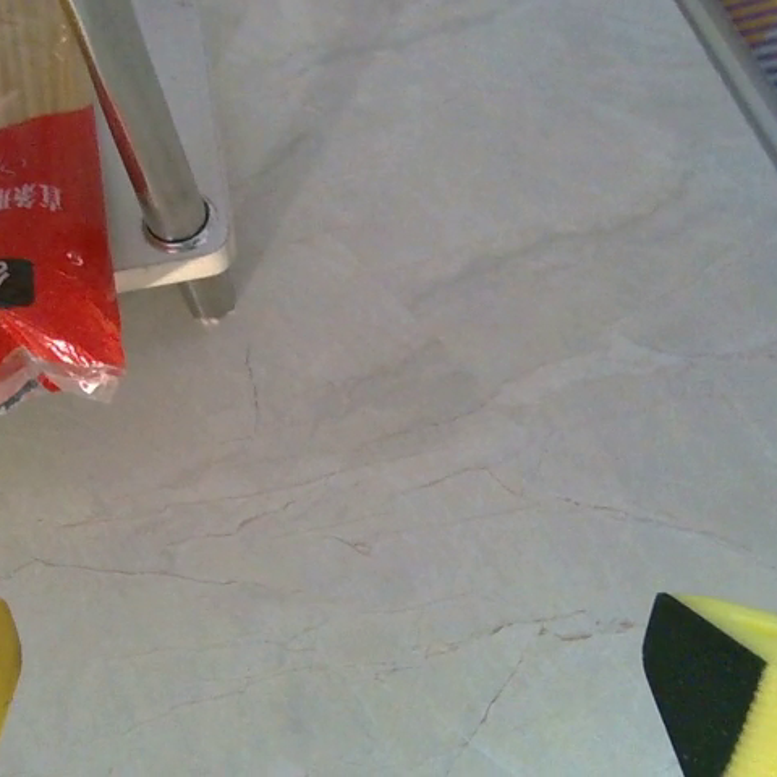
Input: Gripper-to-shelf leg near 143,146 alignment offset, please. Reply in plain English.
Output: To center the shelf leg near 143,146 on the tool axis, the gripper moves 6.1 cm left and 5.2 cm up.
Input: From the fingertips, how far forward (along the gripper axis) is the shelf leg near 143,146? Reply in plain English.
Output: Moving straight along its axis, the tool tip reaches the level of the shelf leg near 143,146 after 15.6 cm.
